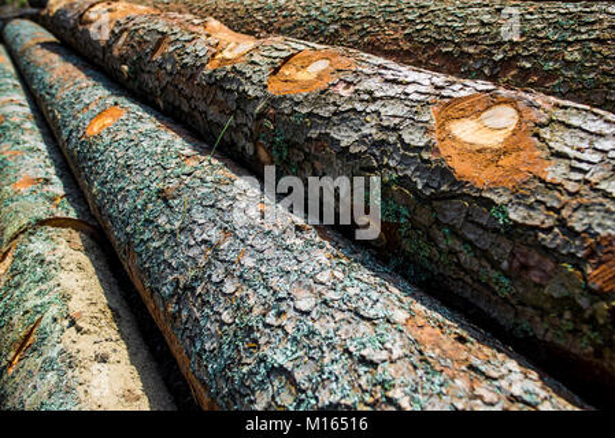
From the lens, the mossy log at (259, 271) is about 0.923 metres away.
